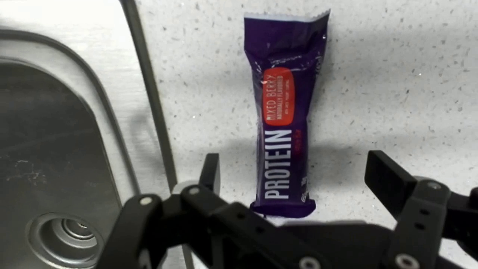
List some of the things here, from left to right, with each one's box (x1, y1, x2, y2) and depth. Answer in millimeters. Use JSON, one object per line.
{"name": "stainless steel sink", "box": [0, 0, 169, 269], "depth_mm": 338}
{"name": "purple protein bar", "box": [244, 12, 330, 218], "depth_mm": 154}

